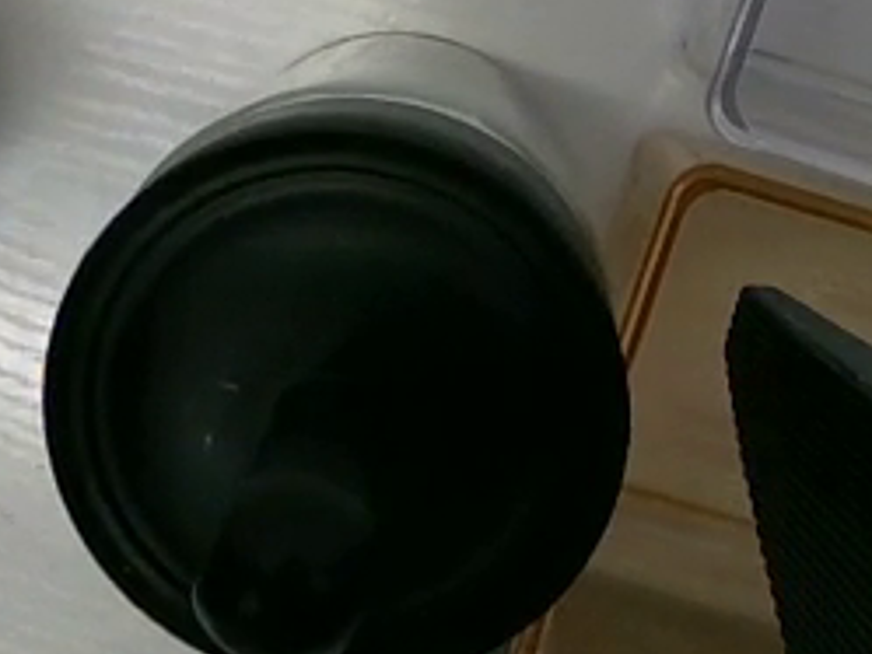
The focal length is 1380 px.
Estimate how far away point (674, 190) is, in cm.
22.7
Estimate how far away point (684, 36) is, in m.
0.237
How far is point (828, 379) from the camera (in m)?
0.116
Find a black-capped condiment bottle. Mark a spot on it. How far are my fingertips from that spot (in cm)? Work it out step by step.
Where the fingertips would meet: pixel (332, 305), depth ≈ 14.9 cm
Black-capped condiment bottle: pixel (330, 407), depth ≈ 12.6 cm
Forward = object depth − fingertip depth = 12.6 − 14.9 = -2.3 cm
Right of the fingertips ≈ 0.1 cm
Down from the fingertips ≈ 0.7 cm
Total distance = √(forward² + right² + down²) = √((-2.3)² + 0.1² + 0.7²) = 2.4 cm
